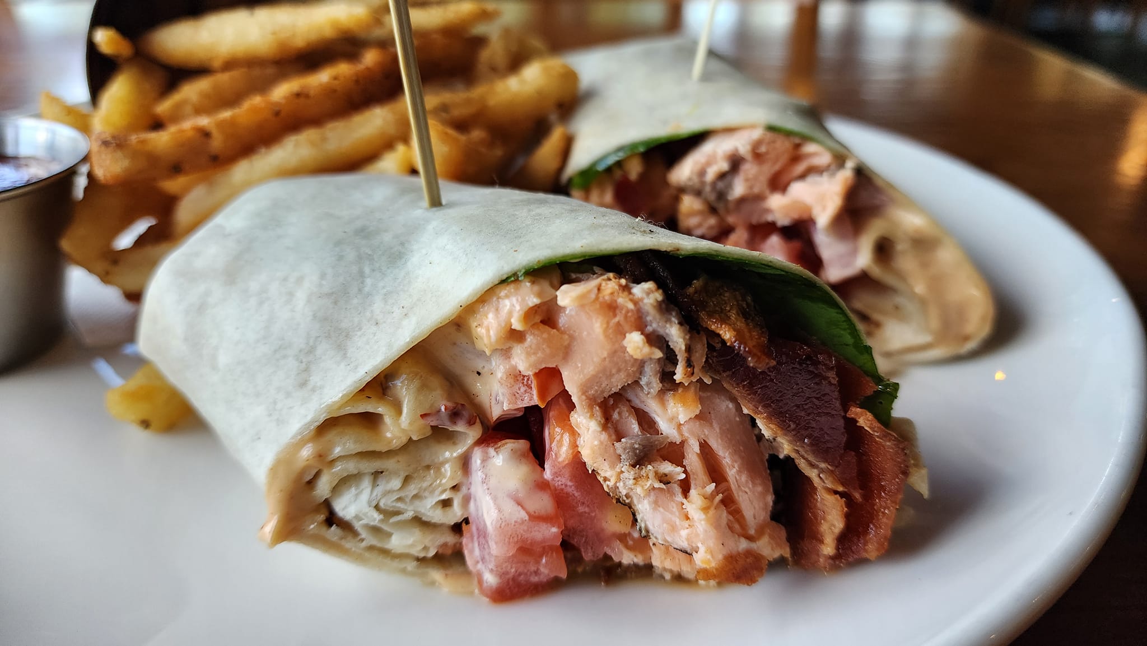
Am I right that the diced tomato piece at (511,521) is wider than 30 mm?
No
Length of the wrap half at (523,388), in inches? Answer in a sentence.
Physically, the wrap half at (523,388) is about 4.5 in in length.
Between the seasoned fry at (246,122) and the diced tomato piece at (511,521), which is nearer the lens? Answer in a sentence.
Of the two, the diced tomato piece at (511,521) and the seasoned fry at (246,122), the one nearest the camera is the diced tomato piece.
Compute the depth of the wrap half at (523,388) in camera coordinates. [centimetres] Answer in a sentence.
From where the picture was taken, the wrap half at (523,388) is about 14.4 cm away.
